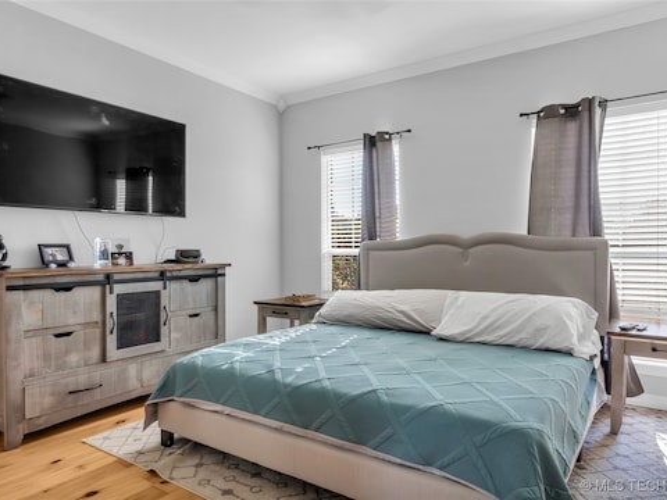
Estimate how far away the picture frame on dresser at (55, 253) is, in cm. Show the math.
Edges: (39, 255), (73, 255)
Physical span ≈ 23.2 cm
Span in pixels = 73 − 39 = 34 px
Focal length ≈ 450 px
Depth = focal length × physical span / span in pixels = 450 × 23.2 / 34 = 307.1 cm
